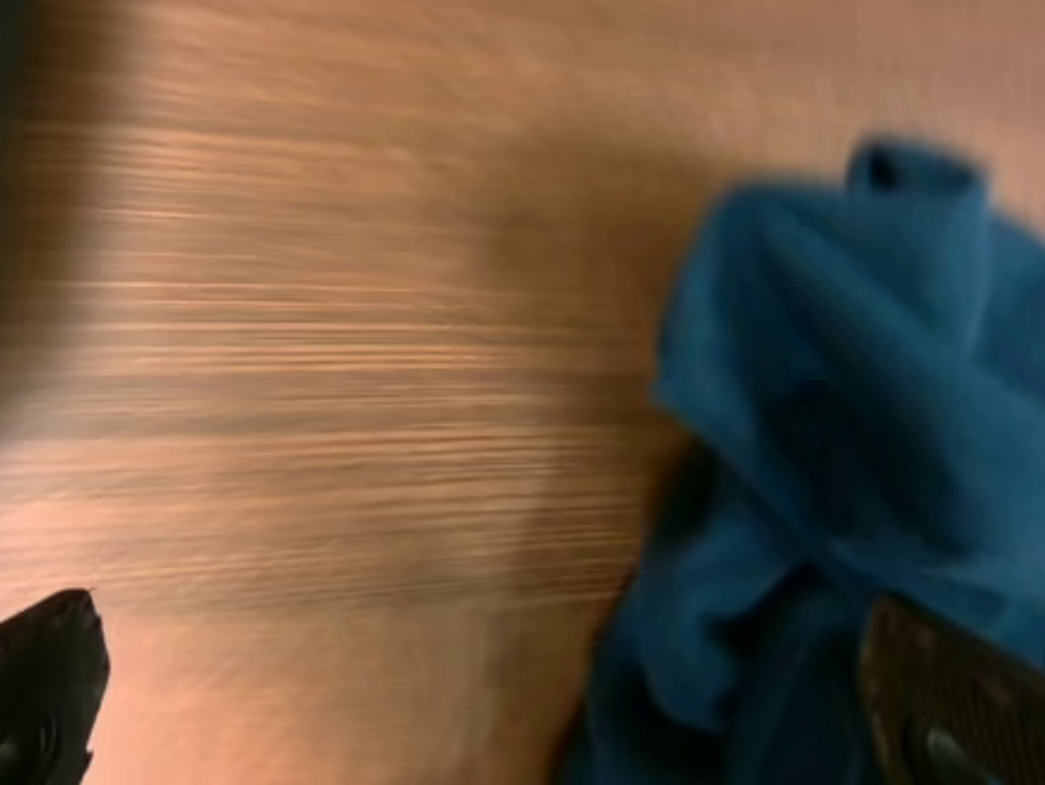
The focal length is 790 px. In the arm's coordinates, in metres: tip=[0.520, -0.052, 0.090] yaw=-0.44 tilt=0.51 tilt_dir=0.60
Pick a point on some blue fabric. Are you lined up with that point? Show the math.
Blue fabric: pixel (976, 461)
Where the gripper would land: (372, 483)
Gap right in the image ≈ 0.113 m
Gap up in the image ≈ 0.013 m
Image right, in the arm's axes = (cos(yaw), sin(yaw)) = (cos(-0.44), sin(-0.44)) = (0.905, -0.426)
Image up, in the arm's axes = (-sin(yaw), cos(yaw)) = (0.426, 0.905)
Move = gap right · image right + gap up · image up = 0.113 · (0.905, -0.426) + 0.013 · (0.426, 0.905) = (0.108, -0.036) m
New position = tip + move = (0.520, -0.052) + (0.108, -0.036) = (0.628, -0.088) m
Length of the move = √(0.108² + (-0.036)²) = 0.114 m
Lined up (within 0.02 m)? 0.114 ≥ 0.02, so no
